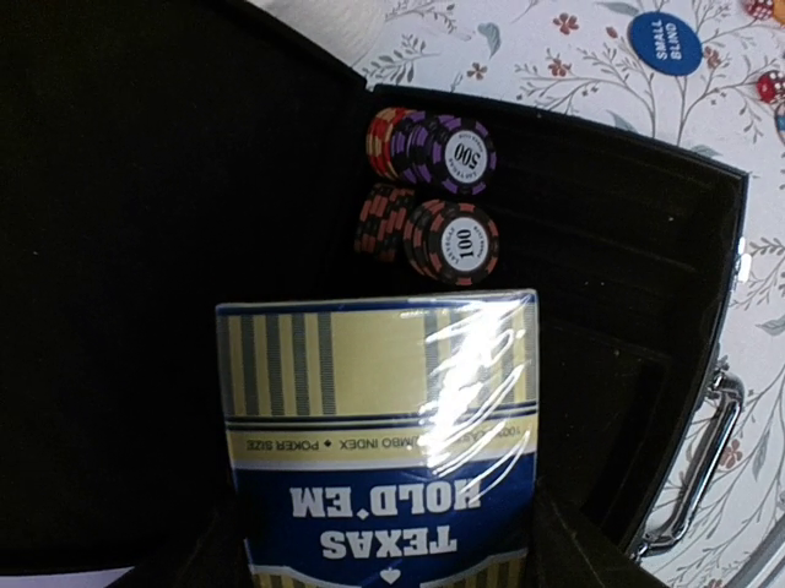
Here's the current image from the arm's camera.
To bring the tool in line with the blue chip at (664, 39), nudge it right.
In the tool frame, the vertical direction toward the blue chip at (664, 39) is up.
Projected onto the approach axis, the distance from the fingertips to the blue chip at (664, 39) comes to 170 mm.
